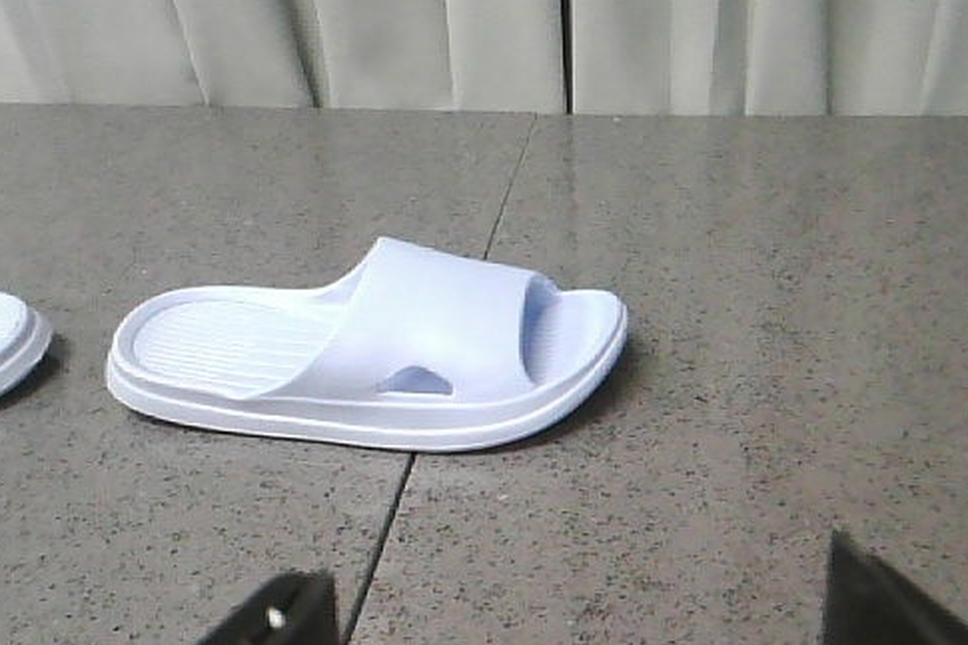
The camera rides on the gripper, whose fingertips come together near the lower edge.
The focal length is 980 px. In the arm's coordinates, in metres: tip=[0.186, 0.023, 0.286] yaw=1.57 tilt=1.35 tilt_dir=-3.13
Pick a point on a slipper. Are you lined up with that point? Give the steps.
Slipper: at (432, 350)
Going straight down, the gripper lands: below the image
Offset right in the image ≈ -0.066 m
Offset up in the image ≈ 0.273 m
Image right, in the arm's axes = (cos(yaw), sin(yaw)) = (cos(1.57), sin(1.57)) = (0.001, 1.000)
Image up, in the arm's axes = (-sin(yaw), cos(yaw)) = (-1.000, 0.001)
Move = offset right · image right + offset up · image up = -0.066 · (0.001, 1.000) + 0.273 · (-1.000, 0.001) = (-0.273, -0.066) m
New position = tip + move = (0.186, 0.023) + (-0.273, -0.066) = (-0.087, -0.043) m
Distance to move = √((-0.273)² + (-0.066)²) = 0.281 m
Lined up (within 0.02 m)? 0.281 ≥ 0.02, so no
